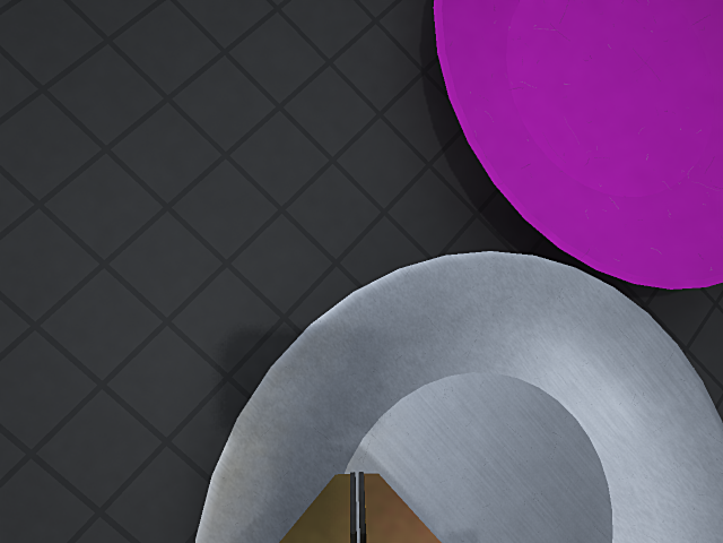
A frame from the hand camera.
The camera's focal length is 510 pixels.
Guess how far the plate @ (599,125) is from the lens. Answer: about 20.9 cm
I'd like to know the distance between the spot at (628,319) and the plate @ (599,125). Answer: about 8.2 cm
camera to the spot at (427,190) distance pls Answer: about 19.0 cm
How far from the camera would you say the spot at (407,301) is? Answer: about 16.3 cm
What's the length of the vector from the spot at (427,8) to the spot at (179,135)? Answer: about 10.9 cm
How far away from the viewer does the spot at (563,310) sit? Answer: about 18.0 cm
In this picture, how far from the camera is the spot at (628,319)? Answer: about 18.1 cm
